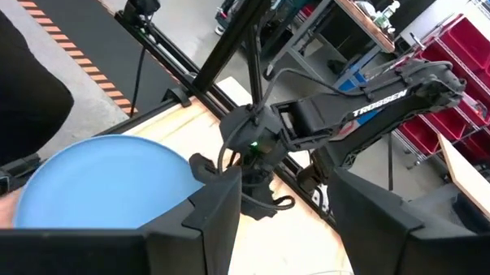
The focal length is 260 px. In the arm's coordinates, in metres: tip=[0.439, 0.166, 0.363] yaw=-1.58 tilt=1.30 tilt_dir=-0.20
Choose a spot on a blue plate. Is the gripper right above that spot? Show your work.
Blue plate: pixel (116, 178)
Where the gripper would land: below the image
Offset right in the image: about -0.068 m
Offset up in the image: about 0.205 m
Image right, in the arm's axes = (cos(yaw), sin(yaw)) = (cos(-1.58), sin(-1.58)) = (-0.009, -1.000)
Image up, in the arm's axes = (-sin(yaw), cos(yaw)) = (1.000, -0.009)
Move = offset right * image right + offset up * image up = -0.068 * (-0.009, -1.000) + 0.205 * (1.000, -0.009) = (0.206, 0.066) m
Goal = tip + move = (0.439, 0.166) + (0.206, 0.066) = (0.645, 0.232) m
Distance to move = sqrt(0.206^2 + 0.066^2) = 0.216 m
Lined up (within 0.02 m)? 0.216 >= 0.02, so no
